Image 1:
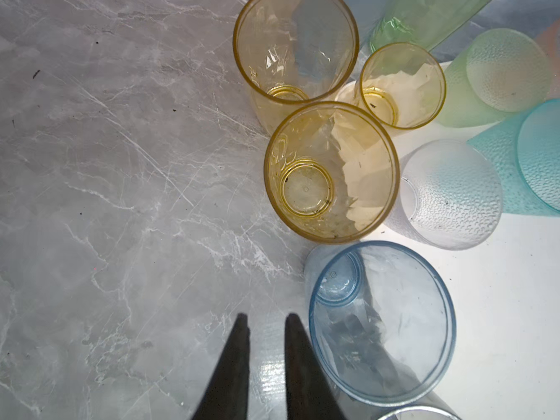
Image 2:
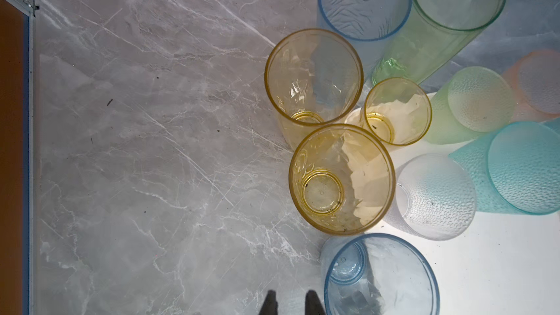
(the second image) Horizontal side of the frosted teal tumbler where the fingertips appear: left
